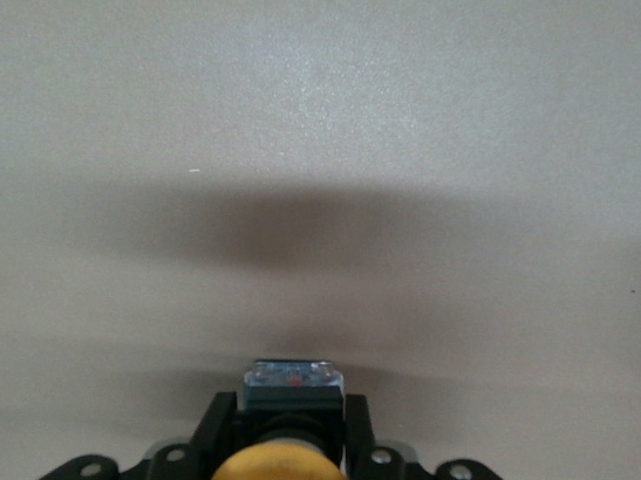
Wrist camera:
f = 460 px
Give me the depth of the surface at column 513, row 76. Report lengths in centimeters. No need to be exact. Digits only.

16

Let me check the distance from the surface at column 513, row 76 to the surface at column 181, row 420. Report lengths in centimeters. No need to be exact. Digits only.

18

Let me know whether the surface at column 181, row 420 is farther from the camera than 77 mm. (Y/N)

Y

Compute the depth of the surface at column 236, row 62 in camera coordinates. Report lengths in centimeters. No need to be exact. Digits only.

16

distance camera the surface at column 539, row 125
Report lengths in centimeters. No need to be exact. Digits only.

16

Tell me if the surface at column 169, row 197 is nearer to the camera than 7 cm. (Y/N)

N

